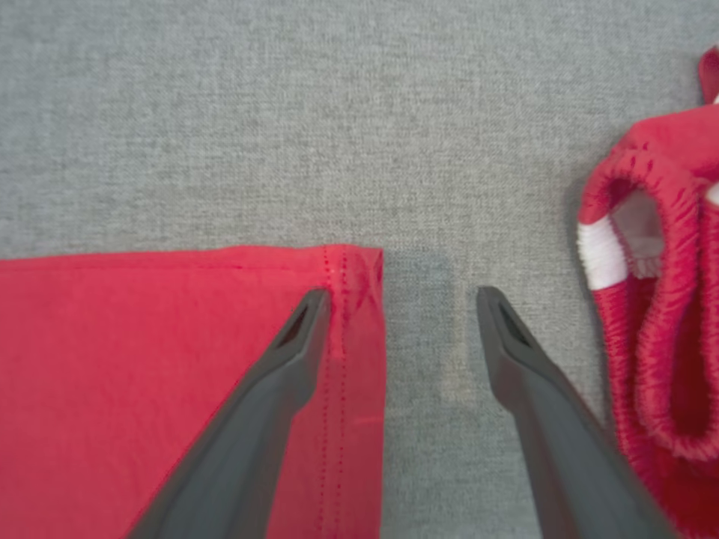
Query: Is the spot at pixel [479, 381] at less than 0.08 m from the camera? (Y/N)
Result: N
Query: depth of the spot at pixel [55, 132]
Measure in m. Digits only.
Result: 0.112
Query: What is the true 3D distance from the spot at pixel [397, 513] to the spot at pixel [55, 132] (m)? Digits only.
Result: 0.155
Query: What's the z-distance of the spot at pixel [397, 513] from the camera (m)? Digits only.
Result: 0.113
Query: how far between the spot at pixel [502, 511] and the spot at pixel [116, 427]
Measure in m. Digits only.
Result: 0.120
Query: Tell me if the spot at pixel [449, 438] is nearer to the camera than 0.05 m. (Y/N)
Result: N
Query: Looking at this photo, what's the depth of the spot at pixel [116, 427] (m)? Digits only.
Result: 0.107
